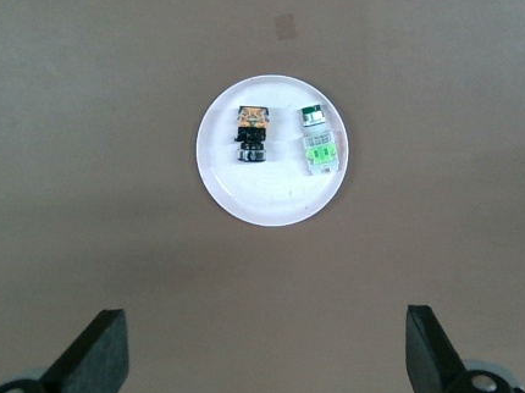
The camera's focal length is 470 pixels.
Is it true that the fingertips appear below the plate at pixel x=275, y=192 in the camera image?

Yes.

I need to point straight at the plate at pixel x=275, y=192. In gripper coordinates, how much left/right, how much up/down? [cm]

2.1 cm left / 4.2 cm down.

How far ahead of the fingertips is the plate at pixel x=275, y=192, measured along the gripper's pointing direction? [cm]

42.9 cm.

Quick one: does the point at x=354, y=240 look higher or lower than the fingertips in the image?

Higher.

